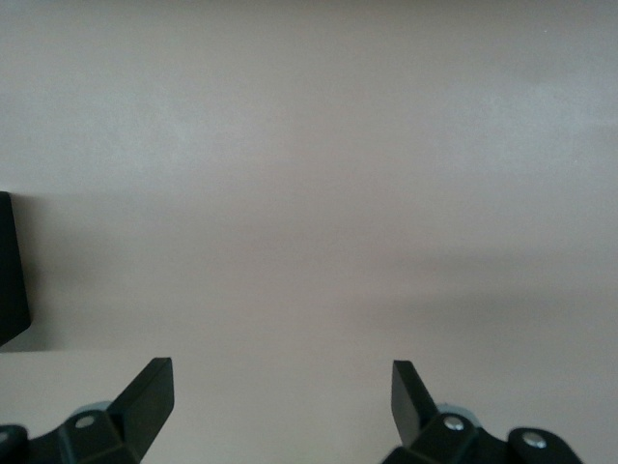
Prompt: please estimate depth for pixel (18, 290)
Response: Roughly 566 mm.

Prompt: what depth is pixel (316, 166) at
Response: Depth: 560 mm.

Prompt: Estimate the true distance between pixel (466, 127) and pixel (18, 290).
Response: 721 mm or so.

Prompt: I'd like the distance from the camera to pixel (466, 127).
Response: Roughly 550 mm.

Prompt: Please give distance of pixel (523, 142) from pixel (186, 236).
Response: Roughly 528 mm.

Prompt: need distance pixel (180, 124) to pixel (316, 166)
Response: Close to 211 mm.

